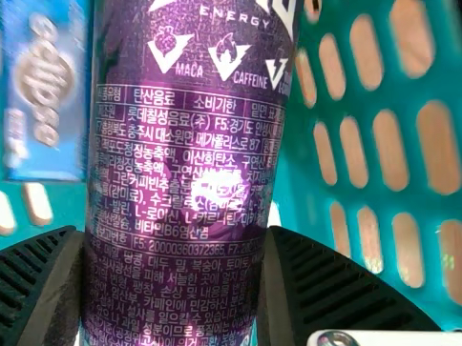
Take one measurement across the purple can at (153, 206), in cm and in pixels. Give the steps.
Actual size: about 5.1 cm
Endpoints: (86, 203), (268, 212)
Size in the image = sqrt((268 - 86)^2 + (212 - 203)^2) = 182 px
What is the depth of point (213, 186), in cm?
9.2
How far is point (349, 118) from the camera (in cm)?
13.6
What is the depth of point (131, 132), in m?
0.090
